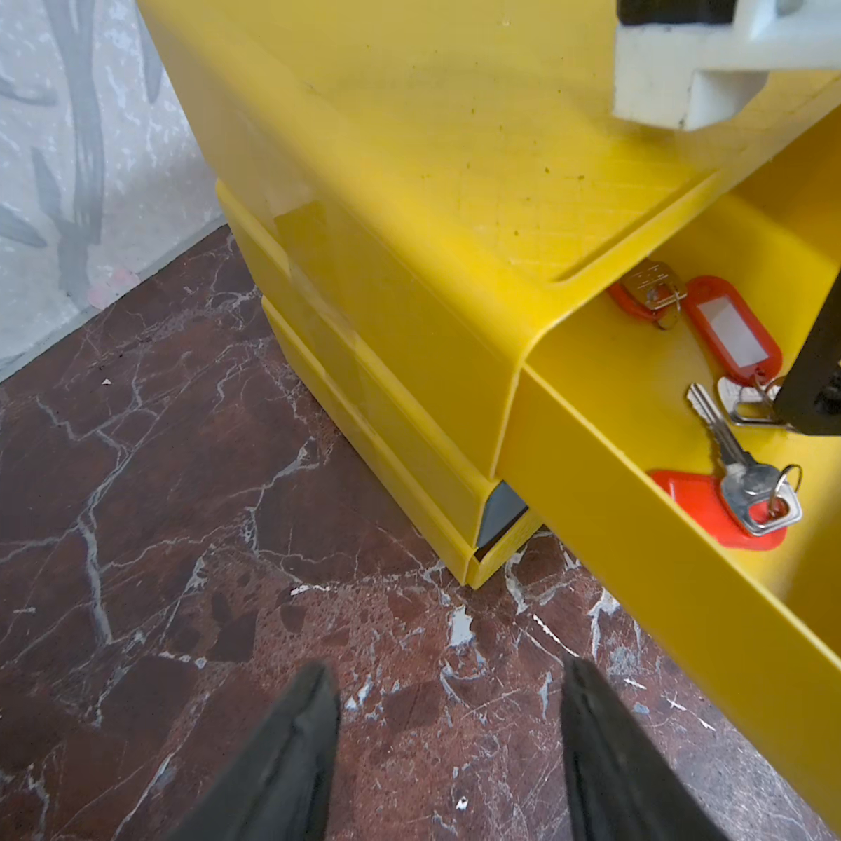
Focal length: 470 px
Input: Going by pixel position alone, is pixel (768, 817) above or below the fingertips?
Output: In the photo, pixel (768, 817) is below the fingertips.
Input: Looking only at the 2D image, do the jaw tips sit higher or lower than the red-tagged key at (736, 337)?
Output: The jaw tips are lower in the 2D image.
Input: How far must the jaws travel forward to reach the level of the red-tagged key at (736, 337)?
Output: Looks like 4.4 in.
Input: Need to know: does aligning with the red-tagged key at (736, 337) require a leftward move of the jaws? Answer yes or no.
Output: No.
